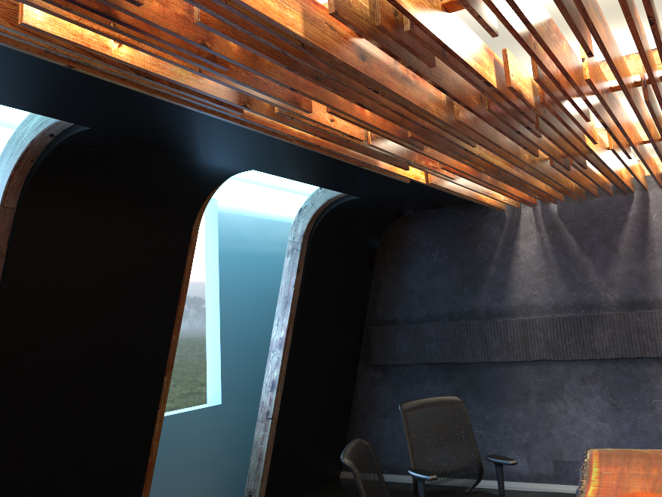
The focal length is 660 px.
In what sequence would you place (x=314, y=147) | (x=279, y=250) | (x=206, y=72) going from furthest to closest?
(x=279, y=250) > (x=314, y=147) > (x=206, y=72)

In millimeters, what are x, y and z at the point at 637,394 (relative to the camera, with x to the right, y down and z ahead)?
(3025, 1423, 6696)

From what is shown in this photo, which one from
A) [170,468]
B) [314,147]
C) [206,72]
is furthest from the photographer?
[170,468]

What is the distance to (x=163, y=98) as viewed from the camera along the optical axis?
3072mm

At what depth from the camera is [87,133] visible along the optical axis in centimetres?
396

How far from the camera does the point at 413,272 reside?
26.3 ft

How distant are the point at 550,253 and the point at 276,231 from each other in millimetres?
3391

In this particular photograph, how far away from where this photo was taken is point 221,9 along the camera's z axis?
2.28m

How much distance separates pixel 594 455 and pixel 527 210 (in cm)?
317

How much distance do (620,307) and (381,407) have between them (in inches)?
117

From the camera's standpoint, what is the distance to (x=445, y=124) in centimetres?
377

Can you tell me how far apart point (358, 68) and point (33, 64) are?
4.73ft

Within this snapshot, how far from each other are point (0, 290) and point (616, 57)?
3752 mm

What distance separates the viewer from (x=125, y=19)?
88.7 inches

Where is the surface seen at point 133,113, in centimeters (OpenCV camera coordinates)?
(-110, -75, 363)

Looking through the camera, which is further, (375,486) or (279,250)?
(279,250)

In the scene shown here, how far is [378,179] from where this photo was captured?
5836 mm

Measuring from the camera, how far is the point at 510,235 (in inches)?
292

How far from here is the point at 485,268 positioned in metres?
7.55

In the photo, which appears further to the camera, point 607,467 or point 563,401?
point 563,401

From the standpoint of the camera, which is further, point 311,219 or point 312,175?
point 311,219

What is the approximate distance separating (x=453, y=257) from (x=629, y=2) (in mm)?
5433

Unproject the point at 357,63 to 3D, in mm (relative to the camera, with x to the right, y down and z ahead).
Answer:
(117, -810, 2835)
